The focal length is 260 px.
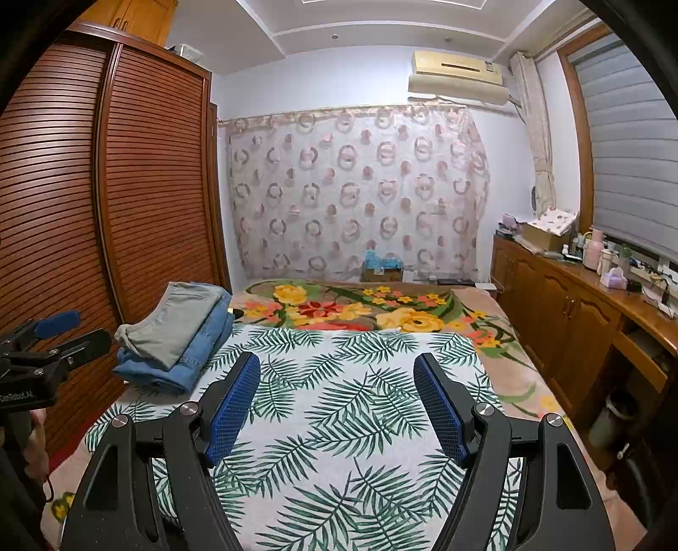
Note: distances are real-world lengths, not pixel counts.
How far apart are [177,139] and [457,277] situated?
7.725ft

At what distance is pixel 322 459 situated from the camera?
296mm

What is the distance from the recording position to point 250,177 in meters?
2.267

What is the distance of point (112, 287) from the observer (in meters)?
0.739

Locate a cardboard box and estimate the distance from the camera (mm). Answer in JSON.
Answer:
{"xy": [382, 271], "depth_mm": 2134}

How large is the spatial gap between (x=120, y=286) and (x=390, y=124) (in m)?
2.252

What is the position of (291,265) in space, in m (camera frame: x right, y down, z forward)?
(-0.406, -0.244, 2.502)

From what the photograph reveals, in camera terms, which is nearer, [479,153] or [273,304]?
[273,304]

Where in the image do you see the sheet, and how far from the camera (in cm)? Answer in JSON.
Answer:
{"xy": [339, 424], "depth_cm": 35.4}

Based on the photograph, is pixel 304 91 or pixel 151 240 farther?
pixel 304 91

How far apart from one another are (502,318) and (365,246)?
4.614 ft

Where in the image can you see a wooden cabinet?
(572,305)

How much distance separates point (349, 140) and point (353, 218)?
71.2cm

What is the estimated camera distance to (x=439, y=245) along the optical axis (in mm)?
2189

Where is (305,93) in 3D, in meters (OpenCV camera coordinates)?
(-0.271, -1.833, 1.945)

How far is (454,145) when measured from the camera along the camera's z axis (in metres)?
1.885

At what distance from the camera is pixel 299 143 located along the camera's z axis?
2109 millimetres

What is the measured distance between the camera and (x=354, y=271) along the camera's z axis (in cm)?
241.6

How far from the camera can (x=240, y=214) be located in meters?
2.404

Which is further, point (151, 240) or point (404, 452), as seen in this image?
point (151, 240)

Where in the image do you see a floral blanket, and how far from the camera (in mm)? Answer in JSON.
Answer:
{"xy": [360, 305], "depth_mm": 1394}
